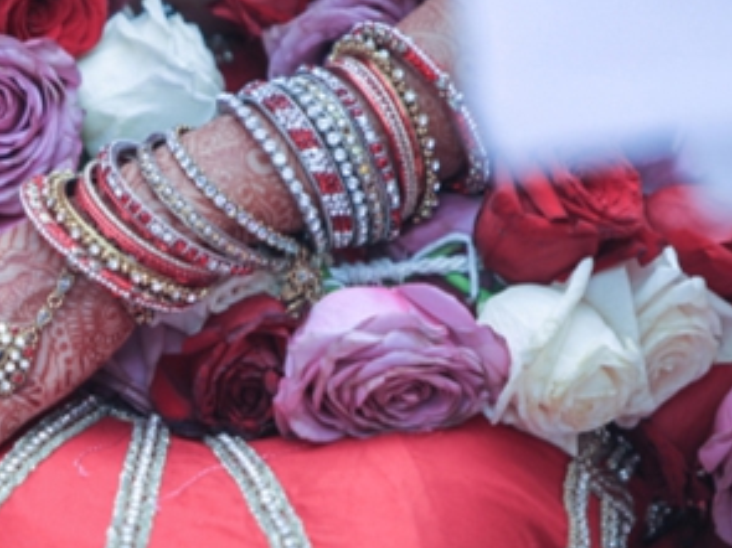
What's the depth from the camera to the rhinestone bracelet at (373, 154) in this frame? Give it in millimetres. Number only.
804
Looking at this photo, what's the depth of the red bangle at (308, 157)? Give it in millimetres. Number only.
800
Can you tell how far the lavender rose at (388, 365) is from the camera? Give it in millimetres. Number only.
768
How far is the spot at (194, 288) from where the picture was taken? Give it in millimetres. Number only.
808
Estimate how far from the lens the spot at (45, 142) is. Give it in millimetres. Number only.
851
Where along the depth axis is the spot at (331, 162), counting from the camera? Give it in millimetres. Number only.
801
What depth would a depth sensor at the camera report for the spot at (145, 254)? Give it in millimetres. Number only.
796
